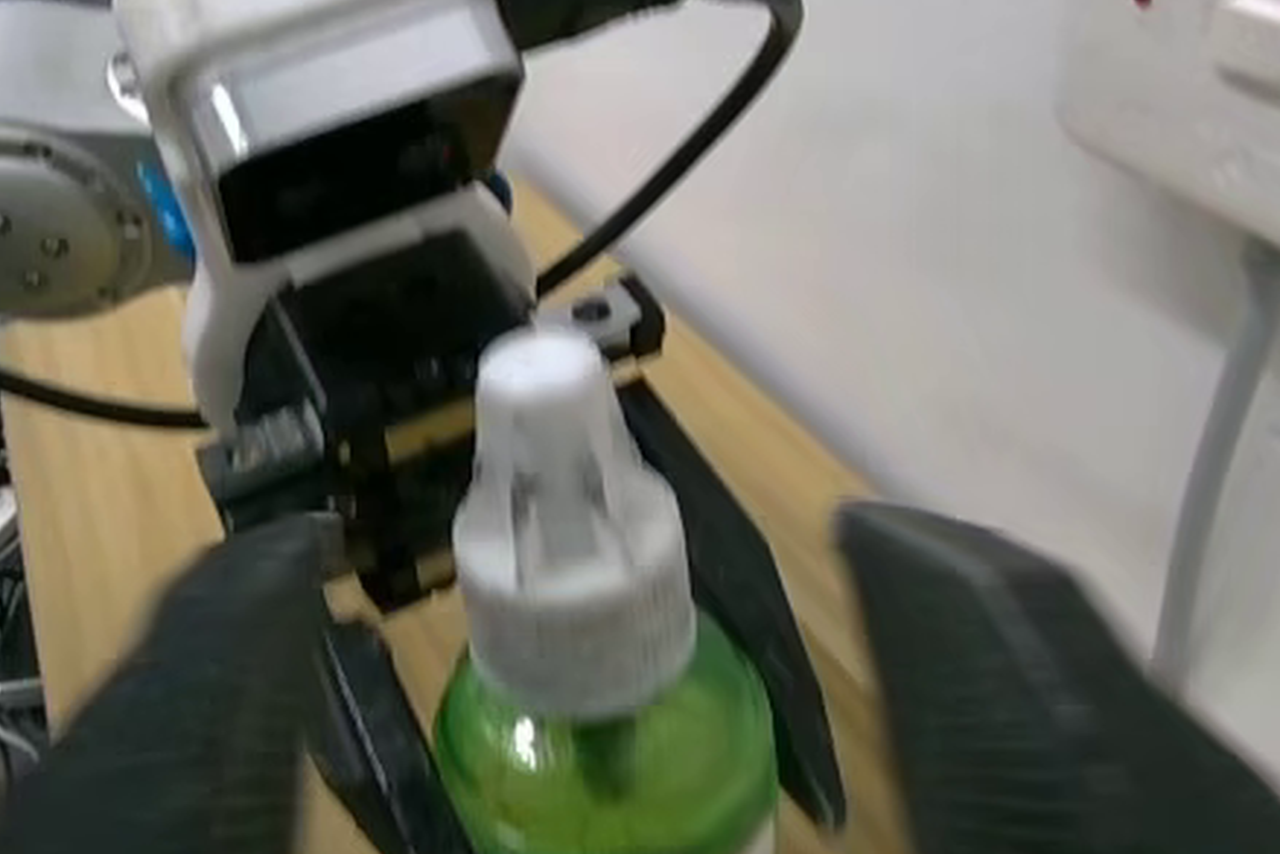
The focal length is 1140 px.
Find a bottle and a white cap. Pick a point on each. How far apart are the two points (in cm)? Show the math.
Bottle: at (602, 733), depth ≈ 13.2 cm
White cap: at (570, 529), depth ≈ 12.1 cm
Difference across the image ≈ 2.5 cm
Depth difference = 13.2 - 12.1 = 1.1 cm
Total distance = sqrt(difference across the image^2 + depth difference^2) = sqrt(2.5^2 + 1.1^2) = 2.7 cm
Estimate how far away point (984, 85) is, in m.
0.28
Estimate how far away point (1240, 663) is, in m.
0.28
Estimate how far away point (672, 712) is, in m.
0.13
